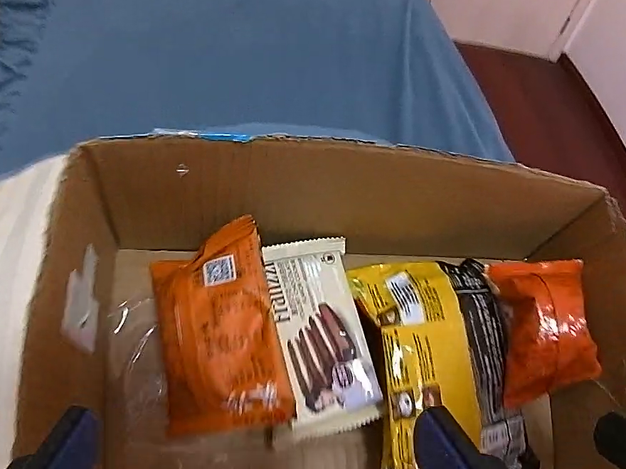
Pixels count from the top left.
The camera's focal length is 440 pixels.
Prompt: Could you tell me the width of the orange foil packet located at x=220, y=335? I need it in inches. Reply in plain English.
Response: Probably around 2.4 inches.

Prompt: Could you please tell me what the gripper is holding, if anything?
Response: Nothing that can be seen

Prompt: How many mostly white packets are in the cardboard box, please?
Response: One

Prompt: What's the distance to the blue fitted sheet located at x=223, y=40 from the camera position? I need it in inches. Reply in plain English.
Response: Looks like 33.3 inches.

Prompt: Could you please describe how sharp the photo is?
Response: The photo is a little soft, and most of the small print is hard to read.

